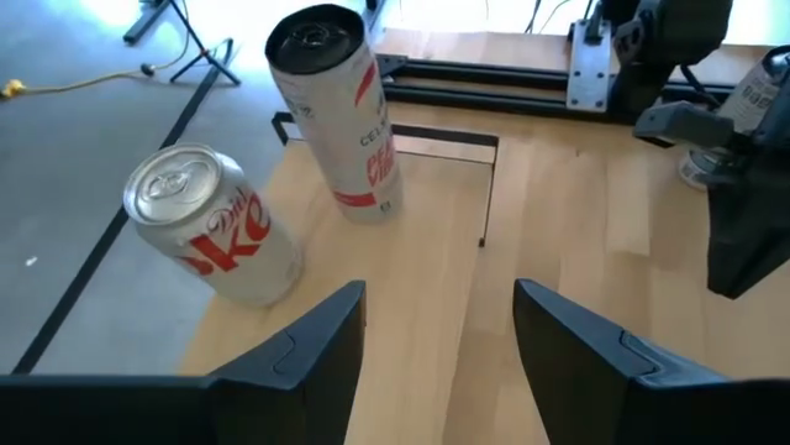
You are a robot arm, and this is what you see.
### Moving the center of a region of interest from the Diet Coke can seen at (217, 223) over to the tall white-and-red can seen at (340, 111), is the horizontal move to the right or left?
Right.

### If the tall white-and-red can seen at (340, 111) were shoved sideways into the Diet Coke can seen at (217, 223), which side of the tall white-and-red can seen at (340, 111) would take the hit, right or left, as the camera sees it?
Left.

